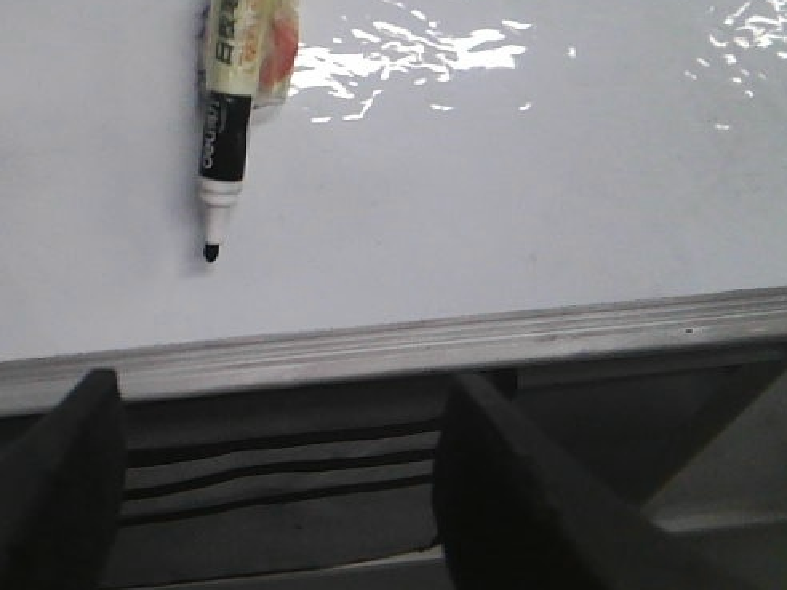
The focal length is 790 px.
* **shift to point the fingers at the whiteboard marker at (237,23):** 0.4 inches to the left; 1.6 inches up
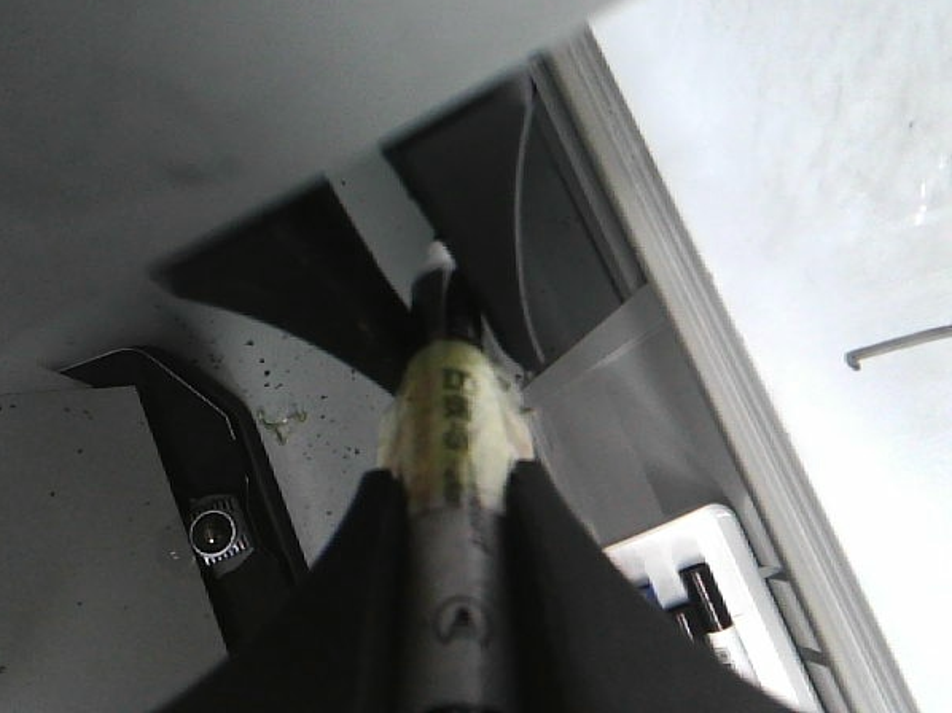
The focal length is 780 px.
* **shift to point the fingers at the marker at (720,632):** 5.3 inches to the right; 8.3 inches down
